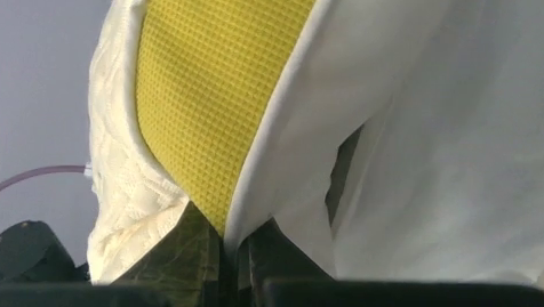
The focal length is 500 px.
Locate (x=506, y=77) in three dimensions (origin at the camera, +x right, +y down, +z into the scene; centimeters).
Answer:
(11.4, -3.8, 24.6)

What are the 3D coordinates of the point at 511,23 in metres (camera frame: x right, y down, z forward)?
(0.113, -0.062, 0.238)

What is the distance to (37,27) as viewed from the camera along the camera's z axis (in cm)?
82.3

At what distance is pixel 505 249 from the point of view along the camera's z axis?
0.28 m

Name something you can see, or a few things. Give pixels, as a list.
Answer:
- yellow band (242, 31)

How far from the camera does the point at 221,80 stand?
10.0 centimetres

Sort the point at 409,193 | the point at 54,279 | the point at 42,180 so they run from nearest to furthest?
the point at 409,193
the point at 54,279
the point at 42,180

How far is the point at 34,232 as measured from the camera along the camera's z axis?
1.263 feet

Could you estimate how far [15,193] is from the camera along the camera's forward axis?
0.79 m

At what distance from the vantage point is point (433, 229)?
25.7cm

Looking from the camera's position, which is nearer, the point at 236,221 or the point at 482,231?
the point at 236,221

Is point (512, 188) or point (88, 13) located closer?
point (512, 188)

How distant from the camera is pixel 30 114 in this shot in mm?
812

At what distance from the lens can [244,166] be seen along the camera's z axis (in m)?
0.10

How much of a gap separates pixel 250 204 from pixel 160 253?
0.02m

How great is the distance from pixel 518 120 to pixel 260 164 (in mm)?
198

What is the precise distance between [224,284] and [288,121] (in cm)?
3.5

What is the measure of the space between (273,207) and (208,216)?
0.02m
